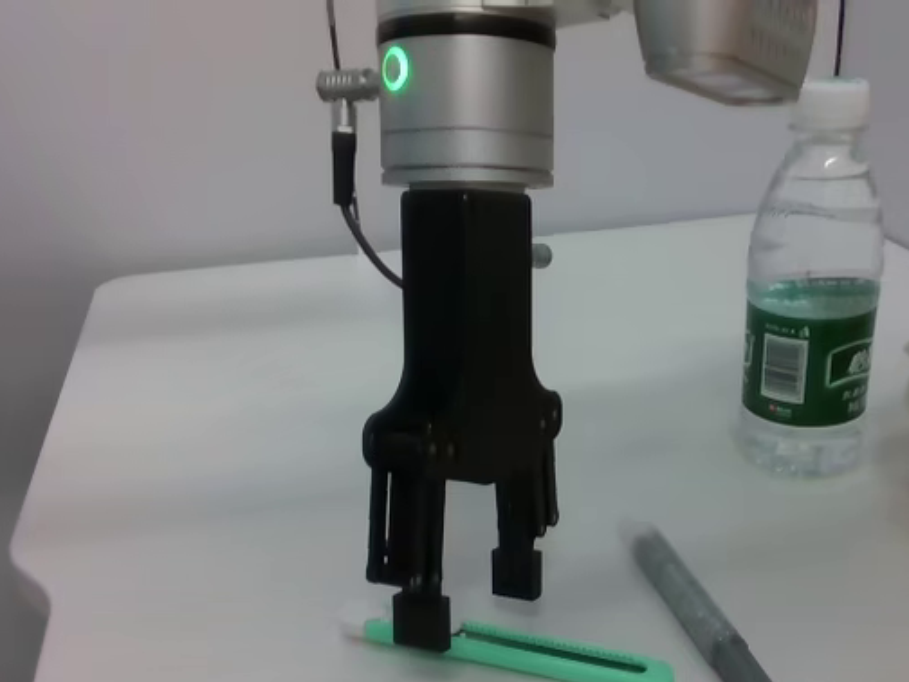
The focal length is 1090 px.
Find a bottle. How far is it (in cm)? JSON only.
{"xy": [816, 242], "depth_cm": 48.4}
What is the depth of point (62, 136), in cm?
78.8
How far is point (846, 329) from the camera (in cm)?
49.2
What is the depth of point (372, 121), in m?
0.845
